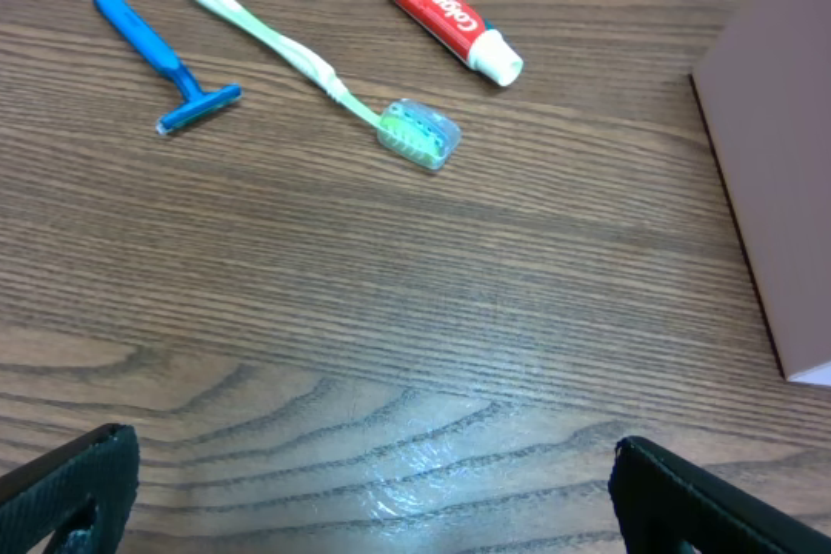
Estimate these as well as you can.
> In the end effector's frame, what displacement reaches the razor at (173, 70) (cm)? Use signs: + is left and up and forward.
9.2, 5.8, 17.7
